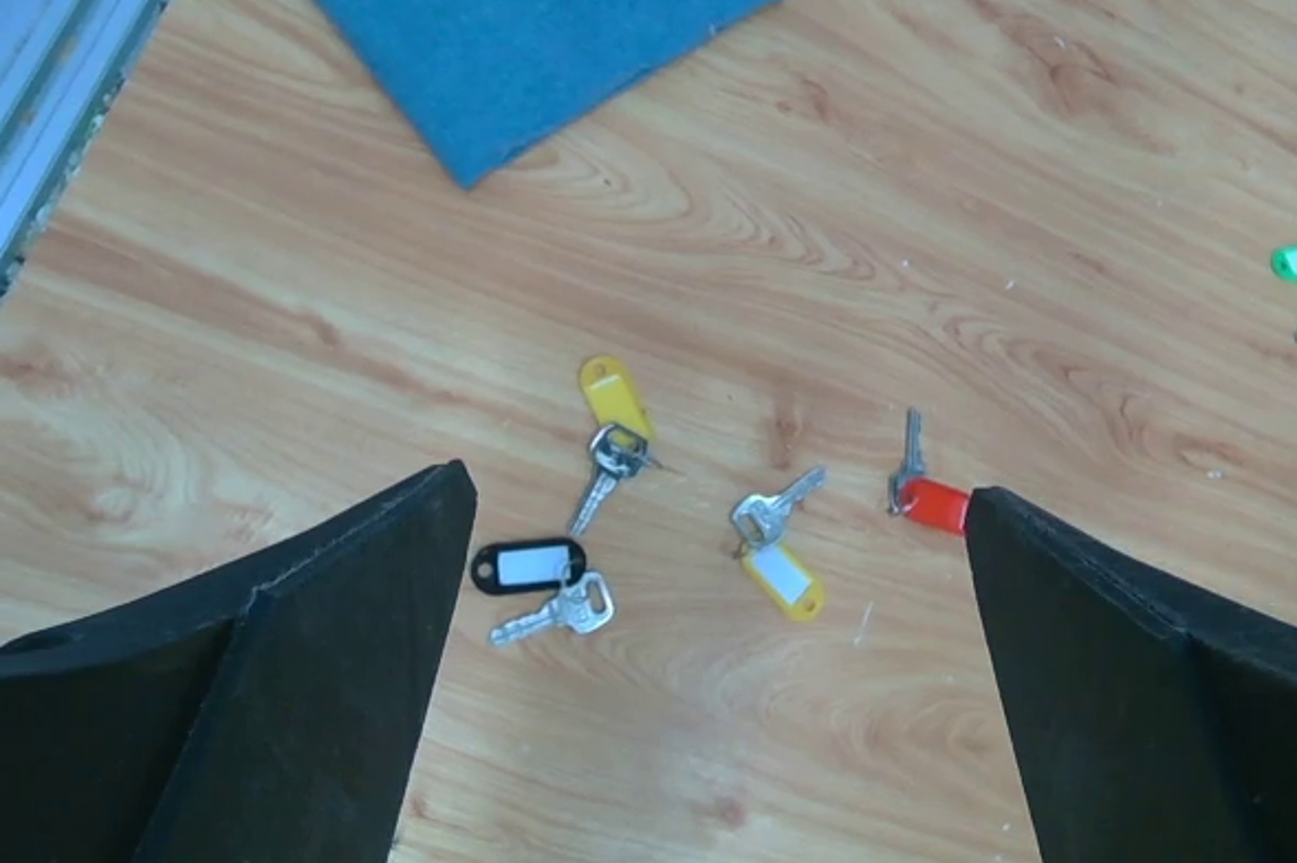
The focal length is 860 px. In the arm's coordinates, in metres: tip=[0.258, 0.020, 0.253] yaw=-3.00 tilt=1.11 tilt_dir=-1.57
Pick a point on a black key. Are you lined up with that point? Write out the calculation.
Black key: at (507, 564)
Going straight down, the gripper lands at: (560, 539)
Offset right in the picture ≈ -0.022 m
Offset up in the picture ≈ -0.011 m
Picture right, in the arm's axes = (cos(yaw), sin(yaw)) = (cos(-3.00), sin(-3.00)) = (-0.990, -0.141)
Picture up, in the arm's axes = (-sin(yaw), cos(yaw)) = (0.141, -0.990)
Move = offset right × picture right + offset up × picture up = -0.022 × (-0.990, -0.141) + (-0.011) × (0.141, -0.990) = (0.020, 0.014) m
New position = tip + move = (0.258, 0.020) + (0.020, 0.014) = (0.278, 0.034) m
Length of the move = √(0.020² + 0.014²) = 0.024 m
Lined up (within 0.02 m)? 0.024 ≥ 0.02, so no
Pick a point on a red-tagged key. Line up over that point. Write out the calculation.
Red-tagged key: at (932, 503)
Going straight down, the gripper lands at: (560, 539)
Offset right in the picture ≈ 0.182 m
Offset up in the picture ≈ 0.026 m
Picture right, in the arm's axes = (cos(yaw), sin(yaw)) = (cos(-3.00), sin(-3.00)) = (-0.990, -0.141)
Picture up, in the arm's axes = (-sin(yaw), cos(yaw)) = (0.141, -0.990)
Move = offset right × picture right + offset up × picture up = 0.182 × (-0.990, -0.141) + 0.026 × (0.141, -0.990) = (-0.177, -0.051) m
New position = tip + move = (0.258, 0.020) + (-0.177, -0.051) = (0.081, -0.031) m
Length of the move = √((-0.177)² + (-0.051)²) = 0.184 m
Lined up to begin with (within 0.02 m)? 0.184 ≥ 0.02, so no
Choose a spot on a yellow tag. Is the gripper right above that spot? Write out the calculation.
Yellow tag: at (776, 569)
Going straight down, the gripper lands at: (560, 539)
Offset right in the picture ≈ 0.102 m
Offset up in the picture ≈ -0.009 m
Picture right, in the arm's axes = (cos(yaw), sin(yaw)) = (cos(-3.00), sin(-3.00)) = (-0.990, -0.141)
Picture up, in the arm's axes = (-sin(yaw), cos(yaw)) = (0.141, -0.990)
Move = offset right × picture right + offset up × picture up = 0.102 × (-0.990, -0.141) + (-0.009) × (0.141, -0.990) = (-0.102, -0.005) m
New position = tip + move = (0.258, 0.020) + (-0.102, -0.005) = (0.156, 0.015) m
Length of the move = √((-0.102)² + (-0.005)²) = 0.102 m
Lined up (within 0.02 m)? 0.102 ≥ 0.02, so no
